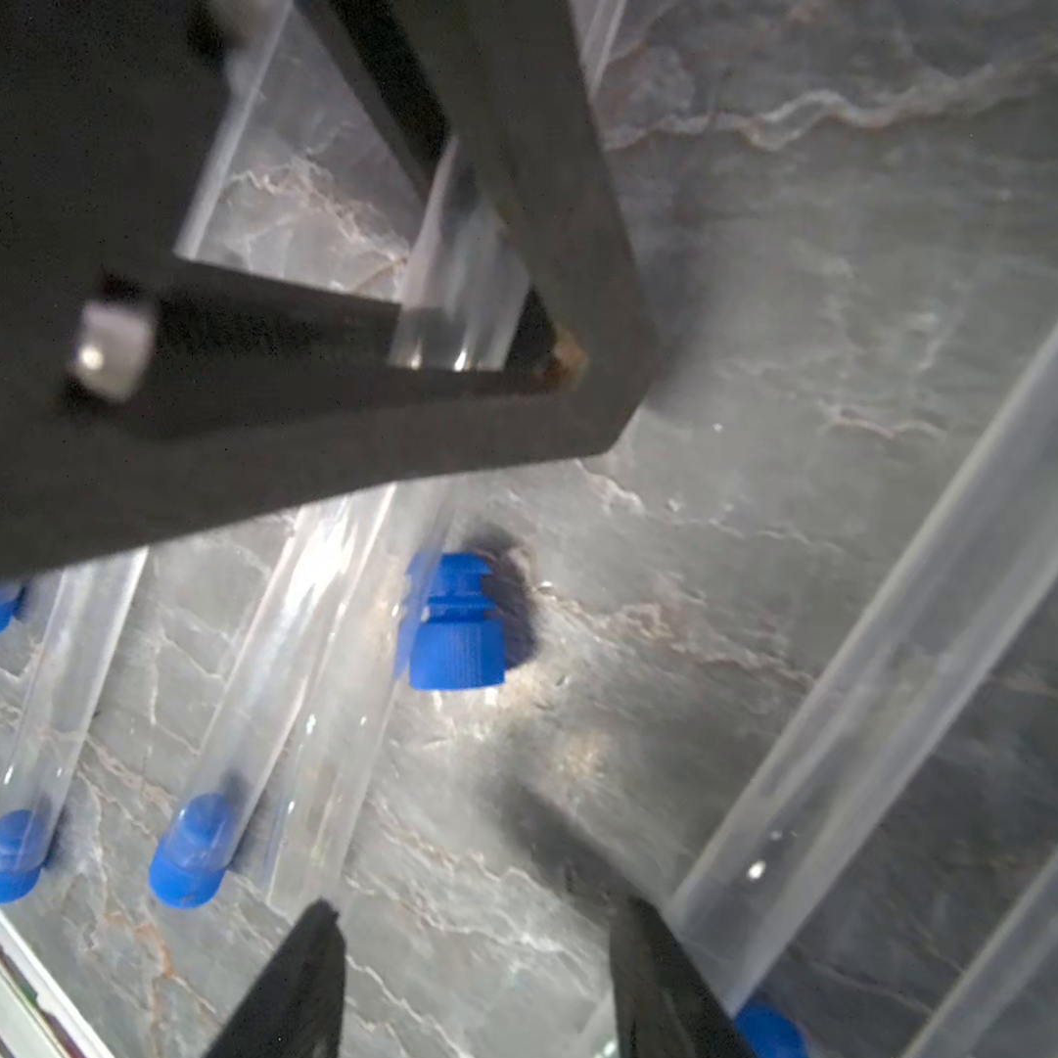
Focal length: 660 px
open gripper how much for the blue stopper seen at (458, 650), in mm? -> That'd be about 13 mm.
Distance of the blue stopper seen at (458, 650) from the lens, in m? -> The blue stopper seen at (458, 650) sits about 0.103 m away.
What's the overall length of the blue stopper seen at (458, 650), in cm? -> close to 2.2 cm
